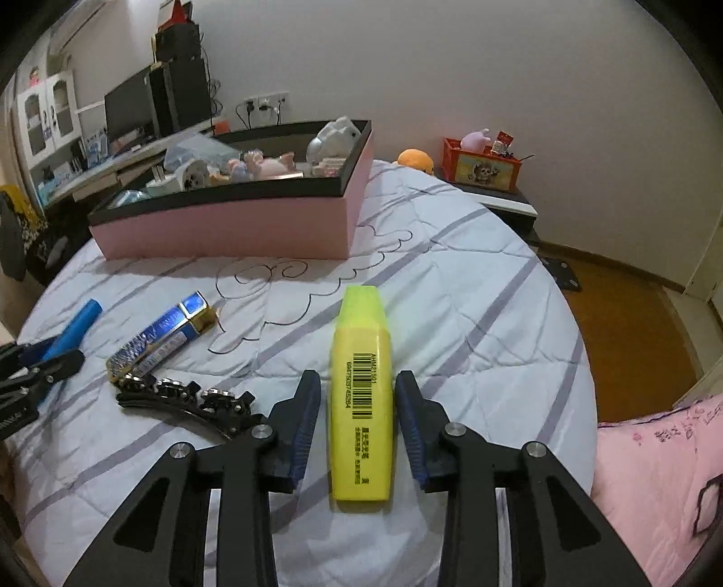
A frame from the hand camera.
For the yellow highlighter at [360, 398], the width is 24mm.
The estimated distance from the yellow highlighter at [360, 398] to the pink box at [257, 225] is 132mm.
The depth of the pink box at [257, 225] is 172mm.
